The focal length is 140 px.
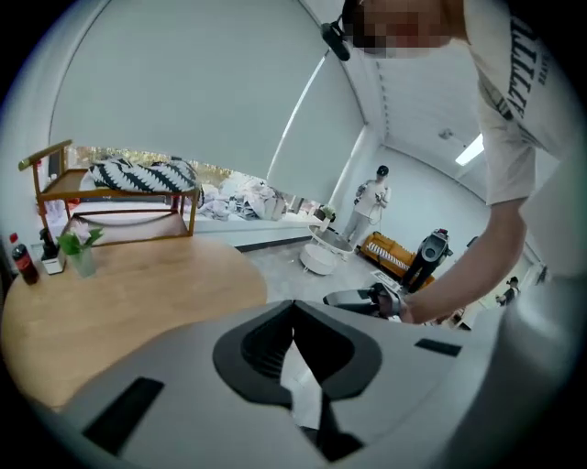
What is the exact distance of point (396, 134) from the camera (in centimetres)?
231.7

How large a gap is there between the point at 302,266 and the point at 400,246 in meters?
2.72

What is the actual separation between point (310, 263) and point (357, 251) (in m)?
1.96

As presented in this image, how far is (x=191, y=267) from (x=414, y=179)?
13.992 feet

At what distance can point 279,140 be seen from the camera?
3.906ft

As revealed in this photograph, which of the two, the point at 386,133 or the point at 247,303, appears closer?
the point at 247,303

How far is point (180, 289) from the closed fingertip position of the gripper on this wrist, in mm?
459

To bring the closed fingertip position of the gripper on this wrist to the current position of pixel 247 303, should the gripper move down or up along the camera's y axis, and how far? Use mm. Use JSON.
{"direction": "down", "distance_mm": 183}

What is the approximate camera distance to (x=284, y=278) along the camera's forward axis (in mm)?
1378

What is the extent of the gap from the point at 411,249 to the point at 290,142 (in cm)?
361.9

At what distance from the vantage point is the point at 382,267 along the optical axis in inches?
108.52

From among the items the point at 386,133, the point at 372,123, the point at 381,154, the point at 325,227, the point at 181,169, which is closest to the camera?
the point at 181,169

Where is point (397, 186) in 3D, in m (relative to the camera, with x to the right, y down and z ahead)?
(2.550, -1.210, 2.850)

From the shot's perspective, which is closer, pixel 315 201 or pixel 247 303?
pixel 247 303

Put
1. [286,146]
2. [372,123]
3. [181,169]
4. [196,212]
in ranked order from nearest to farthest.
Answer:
[181,169] < [196,212] < [286,146] < [372,123]

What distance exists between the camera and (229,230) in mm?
1112

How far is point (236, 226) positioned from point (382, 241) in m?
3.27

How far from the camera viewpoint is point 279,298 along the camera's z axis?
3.705 ft

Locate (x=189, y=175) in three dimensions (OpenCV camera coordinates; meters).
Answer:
(-0.433, -0.249, 0.468)

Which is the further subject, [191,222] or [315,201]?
[315,201]

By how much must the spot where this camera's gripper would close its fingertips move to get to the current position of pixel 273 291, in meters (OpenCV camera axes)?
(-0.186, 0.444, 1.050)

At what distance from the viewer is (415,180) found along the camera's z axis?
262.6 centimetres

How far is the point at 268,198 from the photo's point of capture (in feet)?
4.20

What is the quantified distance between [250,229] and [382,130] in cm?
325.0

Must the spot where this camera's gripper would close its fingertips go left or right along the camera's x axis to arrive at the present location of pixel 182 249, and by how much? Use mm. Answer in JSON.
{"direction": "left", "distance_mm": 487}

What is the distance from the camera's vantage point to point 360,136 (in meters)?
2.24

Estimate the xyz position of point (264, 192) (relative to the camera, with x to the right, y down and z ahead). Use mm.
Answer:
(-279, -405, 1269)
